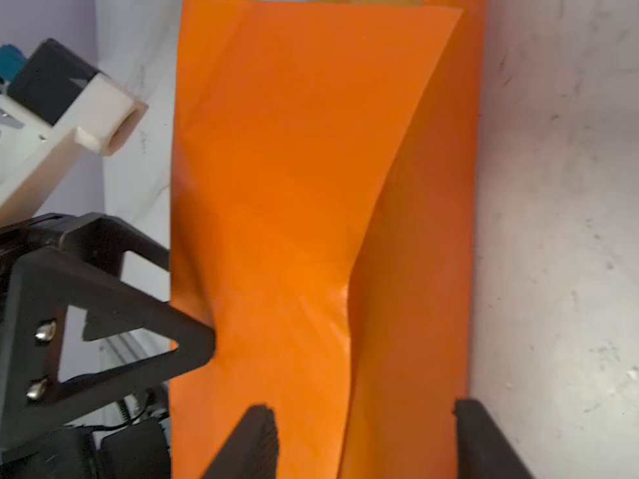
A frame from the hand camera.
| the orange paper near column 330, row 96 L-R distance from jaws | Left: 1.1 centimetres |
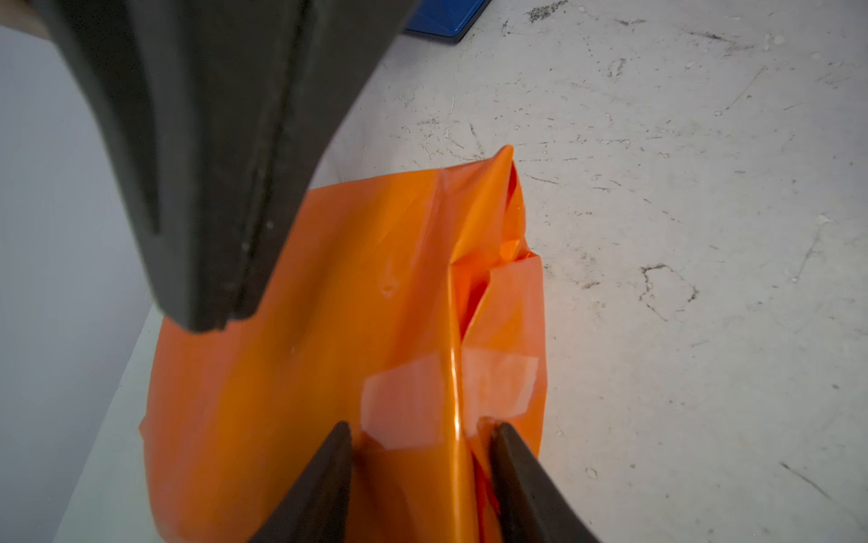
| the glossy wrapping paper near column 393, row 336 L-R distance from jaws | Left: 1.1 centimetres |
